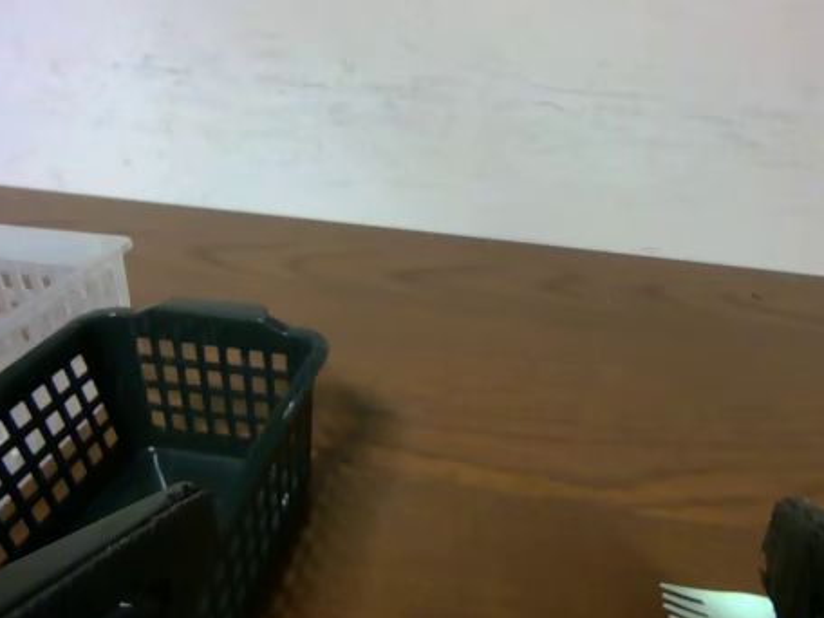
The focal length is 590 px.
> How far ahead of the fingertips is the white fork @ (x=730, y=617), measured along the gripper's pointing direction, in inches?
4.6 in ahead.
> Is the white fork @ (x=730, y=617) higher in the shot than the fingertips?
No.
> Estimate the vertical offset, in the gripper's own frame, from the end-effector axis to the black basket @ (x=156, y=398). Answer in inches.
Move 3.8 in down.
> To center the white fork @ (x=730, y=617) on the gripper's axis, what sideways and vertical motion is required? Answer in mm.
It's 112 mm right and 163 mm down in the gripper's frame.
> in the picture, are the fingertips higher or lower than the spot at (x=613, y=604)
In the picture, the fingertips appear higher than the spot at (x=613, y=604).
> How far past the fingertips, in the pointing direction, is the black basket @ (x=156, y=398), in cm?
19.8 cm ahead.
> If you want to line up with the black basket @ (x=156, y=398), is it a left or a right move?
I'd say left.
